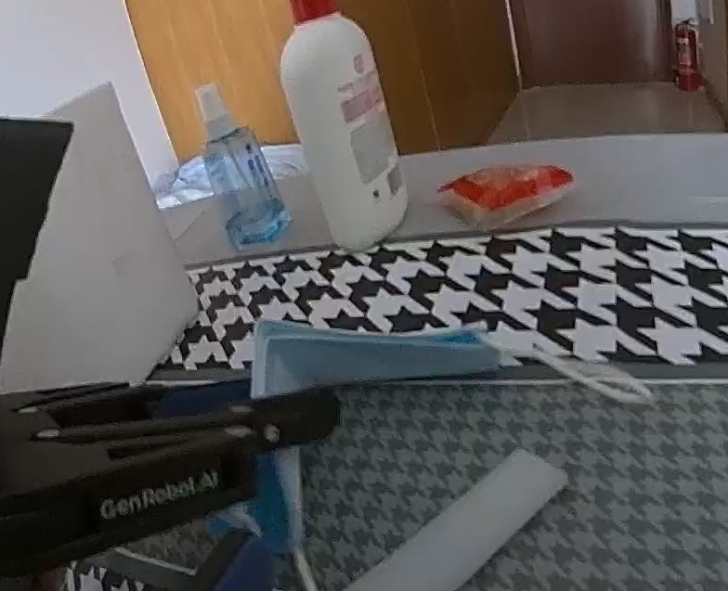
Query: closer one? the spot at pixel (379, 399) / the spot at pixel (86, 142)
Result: spot at pixel (379, 399)
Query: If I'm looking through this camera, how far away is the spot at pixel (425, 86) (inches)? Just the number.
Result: 79.2
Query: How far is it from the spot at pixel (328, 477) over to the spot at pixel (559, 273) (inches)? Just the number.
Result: 6.1
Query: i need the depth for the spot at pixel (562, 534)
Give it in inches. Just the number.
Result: 6.1
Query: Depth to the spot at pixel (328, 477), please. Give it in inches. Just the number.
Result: 8.2
